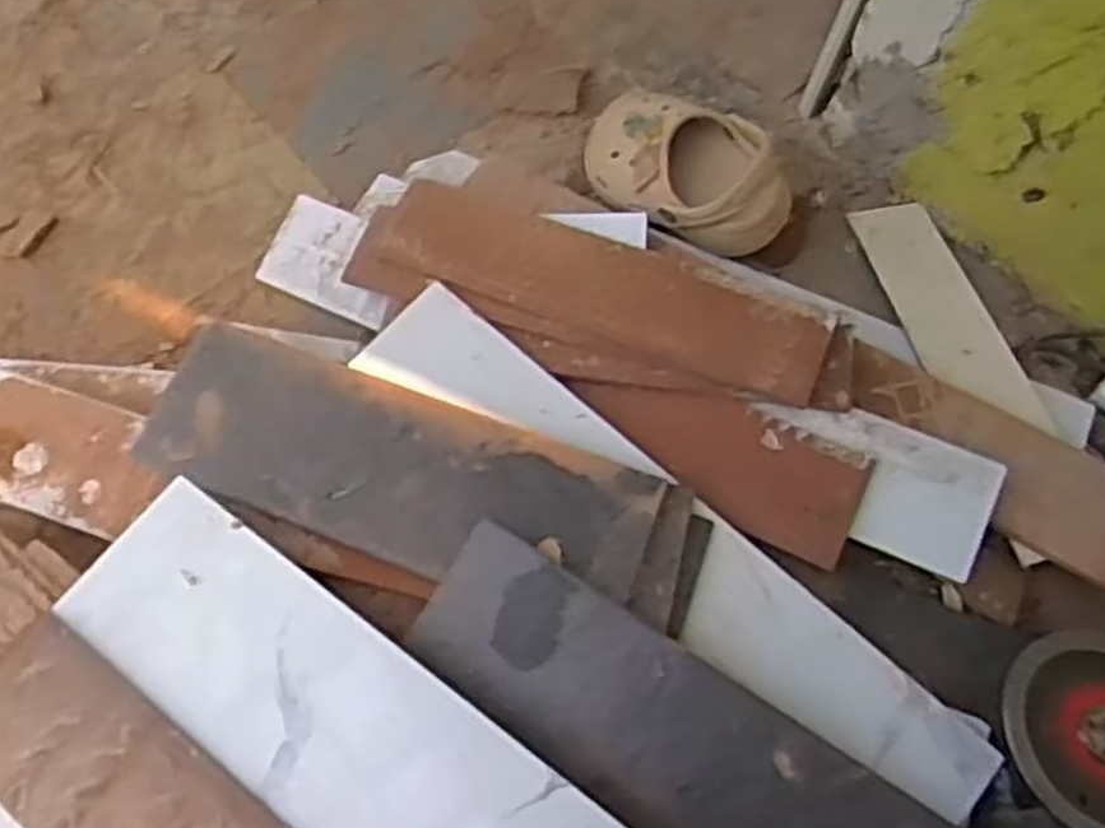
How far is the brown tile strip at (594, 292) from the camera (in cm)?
64.9
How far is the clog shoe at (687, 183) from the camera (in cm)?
71.5
